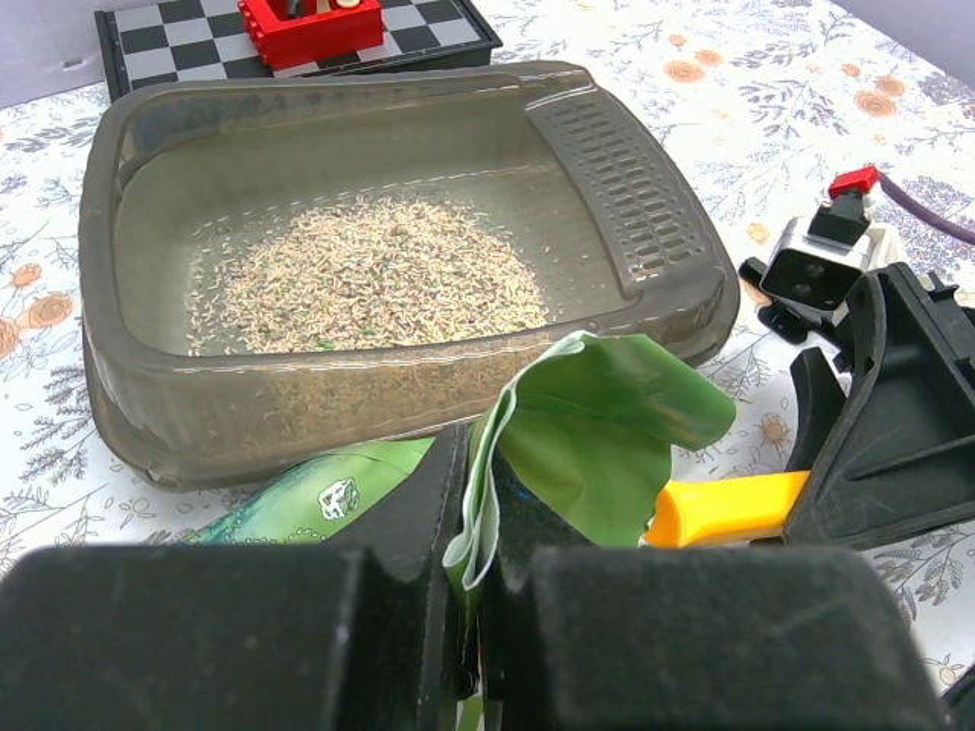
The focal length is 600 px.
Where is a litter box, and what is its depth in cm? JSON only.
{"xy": [201, 166], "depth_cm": 40.3}
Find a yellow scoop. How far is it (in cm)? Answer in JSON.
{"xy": [742, 509], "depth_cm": 22.5}
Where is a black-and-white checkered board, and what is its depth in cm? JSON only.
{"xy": [180, 38], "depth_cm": 49.1}
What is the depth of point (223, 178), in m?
0.416
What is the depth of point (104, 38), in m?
0.487
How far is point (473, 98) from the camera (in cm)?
42.4
